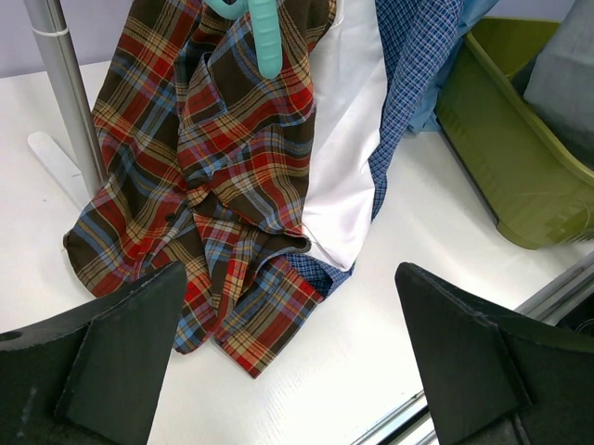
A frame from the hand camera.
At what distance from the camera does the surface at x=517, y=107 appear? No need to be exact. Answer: Somewhere near 19 in.
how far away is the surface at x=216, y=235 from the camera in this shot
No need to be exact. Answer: About 16 in from the camera.
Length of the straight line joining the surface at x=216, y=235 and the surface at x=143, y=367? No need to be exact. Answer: Estimated: 13 in.
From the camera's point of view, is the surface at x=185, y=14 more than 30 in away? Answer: no
